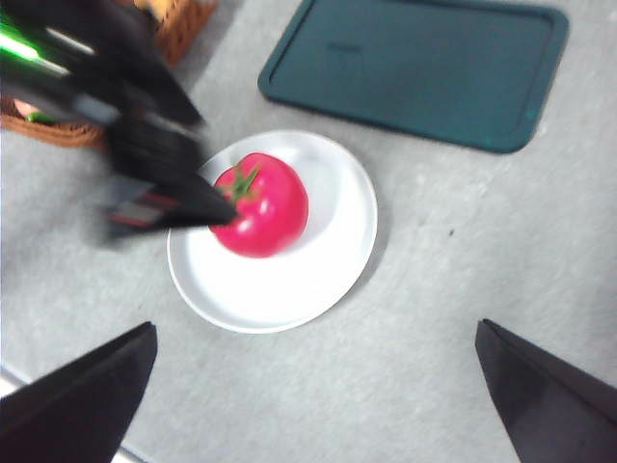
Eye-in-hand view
Would the tray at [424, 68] remain out ahead of the end effector after it moves 20 centimetres forward? Yes or no? Yes
how far is the hand from the plate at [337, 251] at the finger tips
[cm] 23.6 centimetres
Identify whether the end effector should move up or down in the wrist image to point at the tray. Up
